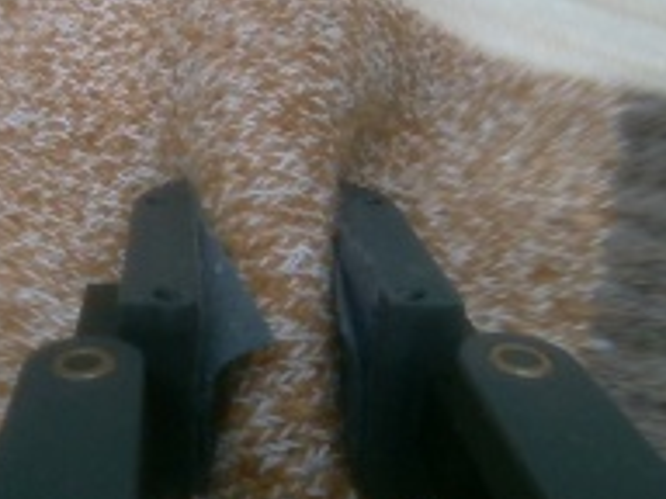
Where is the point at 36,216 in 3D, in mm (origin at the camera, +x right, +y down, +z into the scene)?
(-42, -5, 102)

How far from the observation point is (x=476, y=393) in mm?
70

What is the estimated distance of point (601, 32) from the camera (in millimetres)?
139

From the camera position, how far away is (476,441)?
0.222ft

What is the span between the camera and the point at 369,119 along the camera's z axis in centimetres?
10.3

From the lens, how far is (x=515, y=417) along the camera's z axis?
66 mm

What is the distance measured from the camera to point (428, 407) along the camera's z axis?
3.08 inches

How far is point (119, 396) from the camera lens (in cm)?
6.3

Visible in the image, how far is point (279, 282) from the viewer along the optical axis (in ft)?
0.278

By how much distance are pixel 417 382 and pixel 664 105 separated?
8.0 cm

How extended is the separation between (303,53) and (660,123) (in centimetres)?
6.3

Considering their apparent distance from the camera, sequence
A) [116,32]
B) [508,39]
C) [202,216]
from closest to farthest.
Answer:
[202,216] → [116,32] → [508,39]

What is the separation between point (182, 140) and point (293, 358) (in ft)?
0.111

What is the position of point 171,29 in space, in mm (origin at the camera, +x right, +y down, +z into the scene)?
(-24, -33, 108)

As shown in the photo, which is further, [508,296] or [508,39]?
[508,39]

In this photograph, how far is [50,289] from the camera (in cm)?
9.9

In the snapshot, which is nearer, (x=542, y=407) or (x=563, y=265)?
(x=542, y=407)

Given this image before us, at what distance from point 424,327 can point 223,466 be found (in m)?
0.025

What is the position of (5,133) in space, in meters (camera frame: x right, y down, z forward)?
(-0.050, -0.018, 0.108)

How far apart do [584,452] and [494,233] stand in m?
0.045

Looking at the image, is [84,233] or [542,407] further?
[84,233]

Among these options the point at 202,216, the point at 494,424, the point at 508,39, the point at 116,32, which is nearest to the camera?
the point at 494,424

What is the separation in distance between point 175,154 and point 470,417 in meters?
0.052
